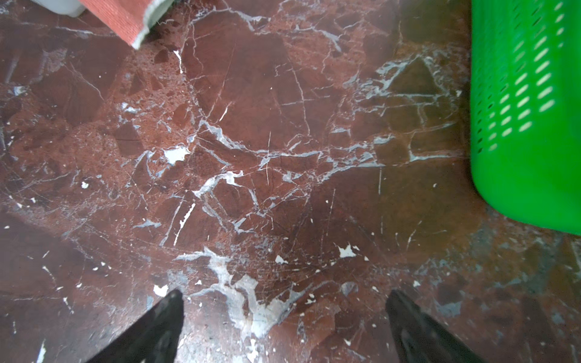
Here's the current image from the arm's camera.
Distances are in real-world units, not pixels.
Distance between point (x=155, y=334) and point (x=451, y=21) please
Answer: approx. 316 mm
Any idea how far point (x=507, y=130) is from point (x=113, y=25)?
Answer: approx. 316 mm
Can you tell if point (x=507, y=130) is closer to the camera than point (x=113, y=25)? Yes or no?
Answer: yes
Which is closer to the camera if you compare point (x=155, y=334) and point (x=401, y=95)?
Answer: point (x=155, y=334)
I'd like the distance from the camera to point (x=236, y=260).
Answer: approx. 153 mm
How far into the scene is point (x=451, y=21), counting from the camera?
Answer: approx. 200 mm
how about point (x=343, y=37), is it farther than 400 mm from the camera
Yes or no?
Answer: no
Using depth, how far is point (x=401, y=95) from point (x=343, y=37)?
Answer: approx. 78 mm
